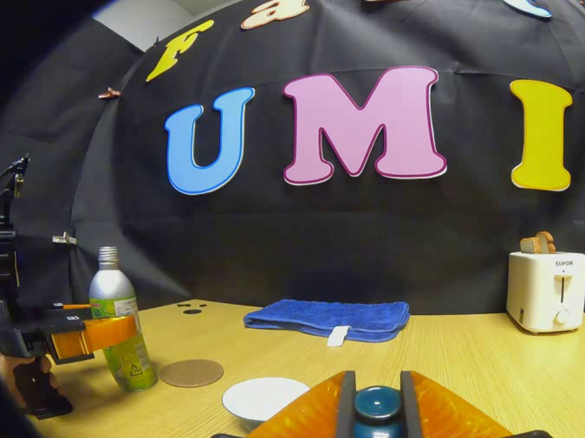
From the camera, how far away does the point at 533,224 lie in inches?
17.24

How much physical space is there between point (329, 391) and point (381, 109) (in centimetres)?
64.0

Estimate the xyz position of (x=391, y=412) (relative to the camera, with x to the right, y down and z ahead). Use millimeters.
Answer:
(34, 88, 81)

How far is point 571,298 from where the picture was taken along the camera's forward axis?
0.252 m

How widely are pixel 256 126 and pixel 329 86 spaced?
0.749ft

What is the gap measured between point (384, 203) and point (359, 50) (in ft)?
1.599

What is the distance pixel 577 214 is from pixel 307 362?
0.654 metres

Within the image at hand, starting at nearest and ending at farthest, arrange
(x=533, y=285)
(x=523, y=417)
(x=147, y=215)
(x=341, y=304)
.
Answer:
(x=523, y=417), (x=533, y=285), (x=341, y=304), (x=147, y=215)

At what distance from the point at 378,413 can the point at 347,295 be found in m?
0.600

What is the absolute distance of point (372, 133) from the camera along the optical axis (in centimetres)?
59.7

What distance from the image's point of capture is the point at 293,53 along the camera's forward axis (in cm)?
69.6

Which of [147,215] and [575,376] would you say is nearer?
[575,376]

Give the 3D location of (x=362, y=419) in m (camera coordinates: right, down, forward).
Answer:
(0.022, 0.091, 0.082)

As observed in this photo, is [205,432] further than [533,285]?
No

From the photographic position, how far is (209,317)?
68.1 centimetres

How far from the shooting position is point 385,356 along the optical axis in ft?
1.214

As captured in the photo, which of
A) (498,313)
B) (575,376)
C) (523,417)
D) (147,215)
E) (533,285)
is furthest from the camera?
(147,215)

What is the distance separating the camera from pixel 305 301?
0.708 m

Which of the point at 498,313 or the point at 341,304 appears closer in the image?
the point at 498,313

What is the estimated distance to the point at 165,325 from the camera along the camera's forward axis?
598 millimetres

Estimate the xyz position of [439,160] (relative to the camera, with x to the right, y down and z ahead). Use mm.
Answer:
(308, -155, 530)

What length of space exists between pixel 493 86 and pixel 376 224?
0.483 m

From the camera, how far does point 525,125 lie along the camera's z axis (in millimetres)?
418
